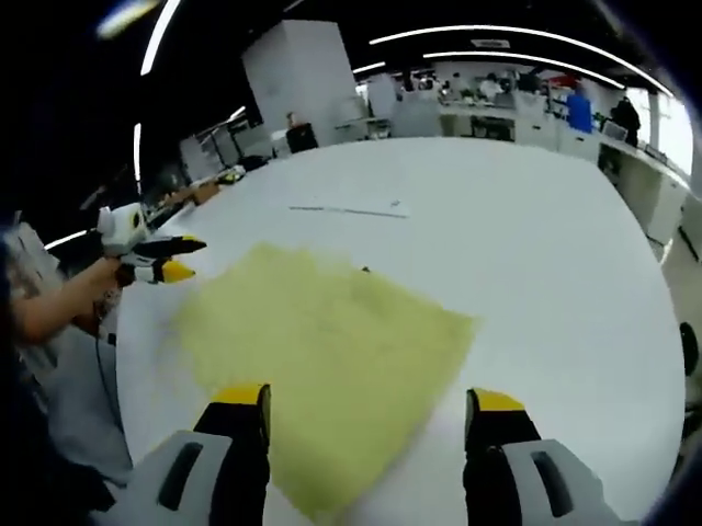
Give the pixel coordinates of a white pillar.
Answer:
(291, 77)

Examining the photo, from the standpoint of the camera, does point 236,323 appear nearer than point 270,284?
Yes

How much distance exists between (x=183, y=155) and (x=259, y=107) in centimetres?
318.2

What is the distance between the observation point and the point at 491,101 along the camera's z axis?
95.54 inches

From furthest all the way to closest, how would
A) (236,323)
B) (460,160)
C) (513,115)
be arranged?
1. (513,115)
2. (460,160)
3. (236,323)

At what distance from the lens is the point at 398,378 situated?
0.531 ft

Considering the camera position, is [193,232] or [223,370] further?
[193,232]

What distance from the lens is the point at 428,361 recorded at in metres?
0.166

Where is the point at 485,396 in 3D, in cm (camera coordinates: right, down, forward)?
(5.4, 5.1, 8.4)

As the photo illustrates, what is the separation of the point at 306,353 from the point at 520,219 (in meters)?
0.325

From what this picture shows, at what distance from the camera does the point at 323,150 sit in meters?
0.979

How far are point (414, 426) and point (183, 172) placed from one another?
6415 mm

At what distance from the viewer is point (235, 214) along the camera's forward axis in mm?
605

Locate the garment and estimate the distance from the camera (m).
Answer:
(329, 351), 0.198 m

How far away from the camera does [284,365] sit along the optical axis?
7.88 inches

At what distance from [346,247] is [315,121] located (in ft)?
9.217

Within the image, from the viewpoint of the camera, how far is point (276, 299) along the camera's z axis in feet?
0.871

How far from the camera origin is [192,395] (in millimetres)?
190

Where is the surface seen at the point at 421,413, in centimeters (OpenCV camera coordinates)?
(4.1, 9.3, 14.1)
